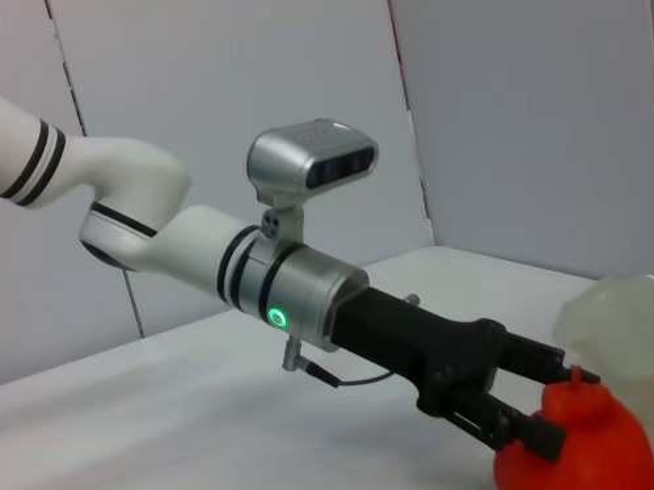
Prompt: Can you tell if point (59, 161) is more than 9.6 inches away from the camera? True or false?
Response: true

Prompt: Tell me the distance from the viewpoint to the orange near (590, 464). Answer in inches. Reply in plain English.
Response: 16.4 inches or so.

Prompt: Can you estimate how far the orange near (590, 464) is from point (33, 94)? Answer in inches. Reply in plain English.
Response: Around 27.3 inches, point to point.

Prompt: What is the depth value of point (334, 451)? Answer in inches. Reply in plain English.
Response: Depth: 22.5 inches.

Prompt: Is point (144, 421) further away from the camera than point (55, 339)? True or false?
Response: false

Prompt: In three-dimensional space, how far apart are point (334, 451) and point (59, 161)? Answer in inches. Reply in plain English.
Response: My estimate is 11.1 inches.

